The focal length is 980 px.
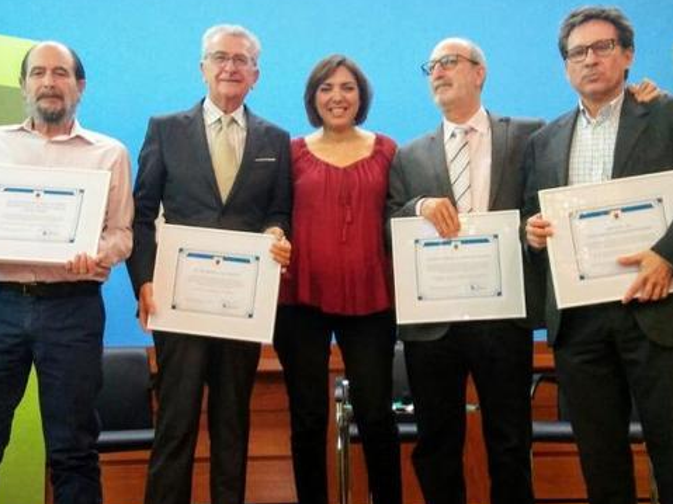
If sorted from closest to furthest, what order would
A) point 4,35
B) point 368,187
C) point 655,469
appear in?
1. point 655,469
2. point 368,187
3. point 4,35

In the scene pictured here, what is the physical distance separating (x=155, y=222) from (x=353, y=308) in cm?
67

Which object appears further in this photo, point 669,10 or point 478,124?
point 669,10

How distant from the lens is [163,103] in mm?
5913

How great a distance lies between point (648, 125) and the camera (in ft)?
8.69

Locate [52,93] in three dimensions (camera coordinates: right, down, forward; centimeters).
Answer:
(-82, -46, 282)

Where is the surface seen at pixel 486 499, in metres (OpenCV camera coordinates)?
(0.85, 1.39, 5.49)

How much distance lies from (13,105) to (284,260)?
9.02 feet

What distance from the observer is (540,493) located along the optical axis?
5.50 m

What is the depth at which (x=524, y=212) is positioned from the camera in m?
2.89

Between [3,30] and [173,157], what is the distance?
331cm

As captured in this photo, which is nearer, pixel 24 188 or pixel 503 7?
pixel 24 188

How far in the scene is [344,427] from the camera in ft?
12.8

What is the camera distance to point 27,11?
5.81 m

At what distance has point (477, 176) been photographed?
298 centimetres

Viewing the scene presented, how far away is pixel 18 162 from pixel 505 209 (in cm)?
144

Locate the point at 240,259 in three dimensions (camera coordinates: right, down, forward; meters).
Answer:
(-0.28, 0.02, 2.87)

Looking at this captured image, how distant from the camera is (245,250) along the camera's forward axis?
9.42ft

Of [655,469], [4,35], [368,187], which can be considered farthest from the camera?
[4,35]

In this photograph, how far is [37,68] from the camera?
2814mm

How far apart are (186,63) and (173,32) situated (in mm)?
204

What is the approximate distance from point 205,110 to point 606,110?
120 cm

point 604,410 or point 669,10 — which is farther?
point 669,10
